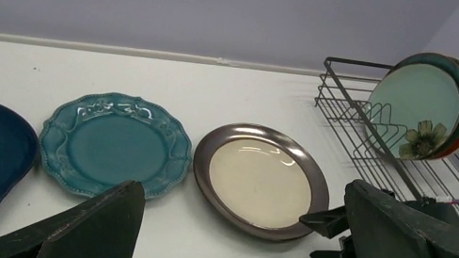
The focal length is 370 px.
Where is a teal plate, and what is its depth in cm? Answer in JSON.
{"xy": [102, 139], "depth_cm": 52.7}
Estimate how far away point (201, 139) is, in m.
0.577
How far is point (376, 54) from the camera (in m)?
0.968
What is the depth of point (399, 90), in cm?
75.2
